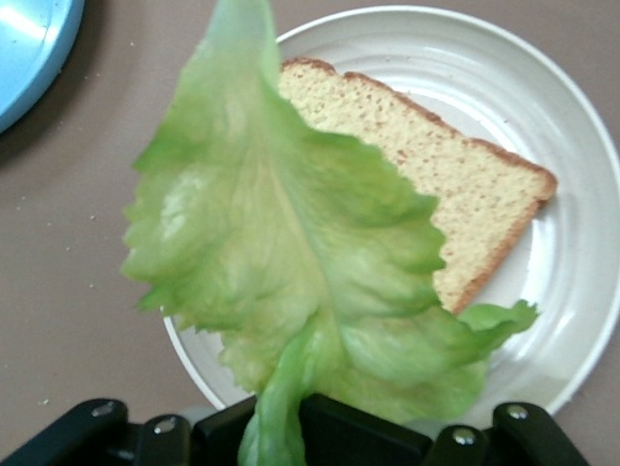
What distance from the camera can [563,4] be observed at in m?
0.22

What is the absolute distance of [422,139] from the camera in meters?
0.20

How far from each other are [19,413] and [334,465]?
0.23m

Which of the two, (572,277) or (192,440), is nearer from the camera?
(192,440)

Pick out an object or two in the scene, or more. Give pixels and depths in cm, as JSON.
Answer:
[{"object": "plate", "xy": [584, 287], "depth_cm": 17.6}, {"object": "leaf", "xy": [289, 237], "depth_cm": 12.9}, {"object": "slice", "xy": [460, 181], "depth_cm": 19.3}]

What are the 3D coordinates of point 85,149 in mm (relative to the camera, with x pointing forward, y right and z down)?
(280, -128, -48)

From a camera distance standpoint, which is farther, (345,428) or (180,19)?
(180,19)

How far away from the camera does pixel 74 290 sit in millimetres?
262

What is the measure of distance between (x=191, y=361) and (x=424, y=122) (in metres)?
0.14

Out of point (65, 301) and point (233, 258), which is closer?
point (233, 258)

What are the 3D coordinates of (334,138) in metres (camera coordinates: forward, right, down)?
(0.119, 0.006, -0.024)

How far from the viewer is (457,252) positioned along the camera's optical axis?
0.616 feet

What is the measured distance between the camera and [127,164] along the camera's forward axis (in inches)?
10.60

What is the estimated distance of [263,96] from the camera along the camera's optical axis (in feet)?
0.40

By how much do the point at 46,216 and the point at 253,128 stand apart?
205 mm

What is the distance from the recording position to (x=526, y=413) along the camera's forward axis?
0.327 feet

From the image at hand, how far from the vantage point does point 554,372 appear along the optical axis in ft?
0.56

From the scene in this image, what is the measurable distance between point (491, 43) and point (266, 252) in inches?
5.68
